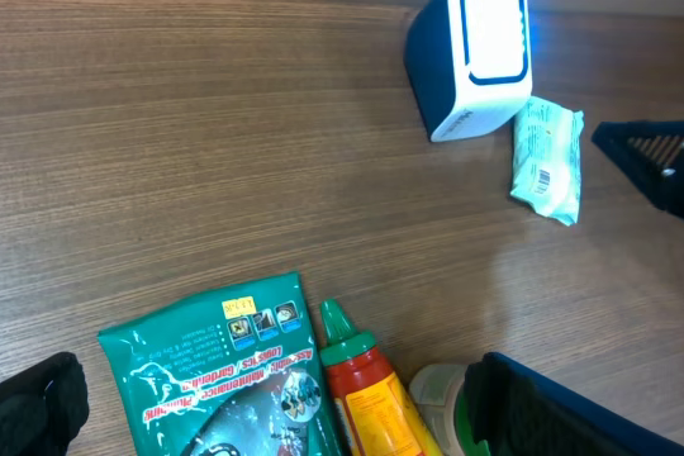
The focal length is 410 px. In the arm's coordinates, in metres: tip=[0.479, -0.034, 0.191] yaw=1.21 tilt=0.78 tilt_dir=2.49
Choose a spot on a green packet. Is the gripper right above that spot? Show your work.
Green packet: pixel (214, 362)
Going straight down, the gripper lands at: (203, 355)
Error right in the image ~ 0.008 m
Error up in the image ~ -0.004 m
Image right, in the arm's axes = (cos(yaw), sin(yaw)) = (cos(1.21), sin(1.21)) = (0.353, 0.936)
Image up, in the arm's axes = (-sin(yaw), cos(yaw)) = (-0.936, 0.353)
Move = error right * image right + error up * image up = 0.008 * (0.353, 0.936) + (-0.004) * (-0.936, 0.353) = (0.007, 0.006) m
Target = tip + move = (0.479, -0.034) + (0.007, 0.006) = (0.486, -0.028) m
Distance to move = sqrt(0.007**2 + 0.006**2) = 0.009 m
Lined up (within 0.02 m)? 0.009 < 0.02, so yes
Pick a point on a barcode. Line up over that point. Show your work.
Barcode: pixel (544, 179)
Going straight down, the gripper lands at: (203, 355)
Error right in the image ~ 0.310 m
Error up in the image ~ 0.160 m
Image right, in the arm's axes = (cos(yaw), sin(yaw)) = (cos(1.21), sin(1.21)) = (0.353, 0.936)
Image up, in the arm's axes = (-sin(yaw), cos(yaw)) = (-0.936, 0.353)
Move = error right * image right + error up * image up = 0.310 * (0.353, 0.936) + 0.160 * (-0.936, 0.353) = (-0.040, 0.347) m
Target = tip + move = (0.479, -0.034) + (-0.040, 0.347) = (0.439, 0.313) m
Distance to move = sqrt((-0.040)**2 + 0.347**2) = 0.349 m
Lined up to begin with (within 0.02 m)? 0.349 >= 0.02, so no
